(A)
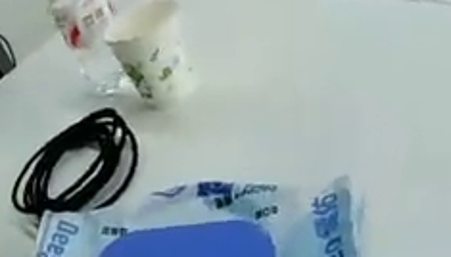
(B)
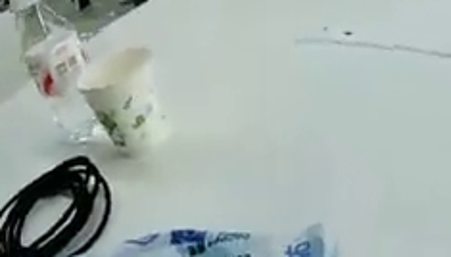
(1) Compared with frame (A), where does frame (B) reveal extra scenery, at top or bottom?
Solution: top
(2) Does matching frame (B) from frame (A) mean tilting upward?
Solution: yes
